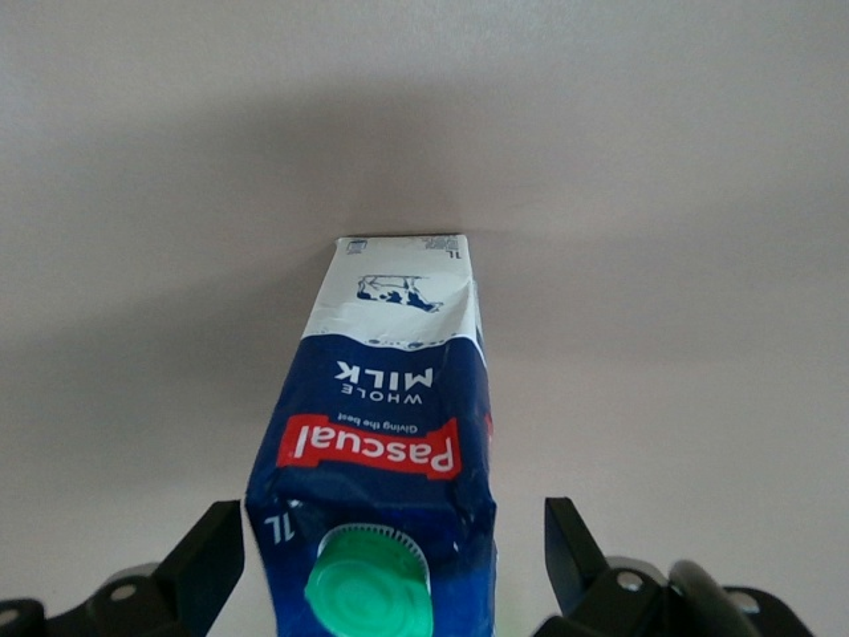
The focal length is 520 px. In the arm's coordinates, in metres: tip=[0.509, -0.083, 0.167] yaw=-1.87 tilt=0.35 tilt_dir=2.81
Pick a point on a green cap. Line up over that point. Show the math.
Green cap: pixel (369, 580)
Going straight down, the gripper lands at: (393, 507)
Gap right in the picture ≈ -0.004 m
Gap up in the picture ≈ 0.011 m, ignoring height (the point only appears below the landing spot because of the viewpoint)
Picture right, in the arm's axes = (cos(yaw), sin(yaw)) = (cos(-1.87), sin(-1.87)) = (-0.295, -0.956)
Picture up, in the arm's axes = (-sin(yaw), cos(yaw)) = (0.956, -0.295)
Move = gap right × picture right + gap up × picture up = -0.004 × (-0.295, -0.956) + 0.011 × (0.956, -0.295) = (0.012, 0.001) m
Target = tip + move = (0.509, -0.083) + (0.012, 0.001) = (0.521, -0.082) m
Length of the move = √(0.012² + 0.001²) = 0.012 m
Lined up before the move (within 0.02 m)? 0.012 < 0.02, so yes
